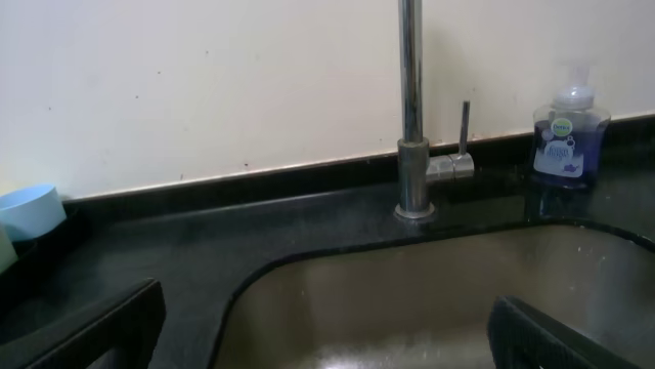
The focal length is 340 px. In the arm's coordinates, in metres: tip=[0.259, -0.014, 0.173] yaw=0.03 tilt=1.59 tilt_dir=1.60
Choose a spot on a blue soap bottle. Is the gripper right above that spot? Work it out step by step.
Blue soap bottle: at (568, 133)
Where the gripper would land: below the image
Offset right in the image ≈ 0.280 m
Offset up in the image ≈ 0.335 m
Image right, in the arm's axes = (cos(yaw), sin(yaw)) = (cos(0.03), sin(0.03)) = (1.000, 0.030)
Image up, in the arm's axes = (-sin(yaw), cos(yaw)) = (-0.030, 1.000)
Move = offset right * image right + offset up * image up = 0.280 * (1.000, 0.030) + 0.335 * (-0.030, 1.000) = (0.270, 0.343) m
Target = tip + move = (0.259, -0.014) + (0.270, 0.343) = (0.529, 0.329) m
Length of the move = sqrt(0.270^2 + 0.343^2) = 0.437 m
Lined up (within 0.02 m)? 0.437 >= 0.02, so no
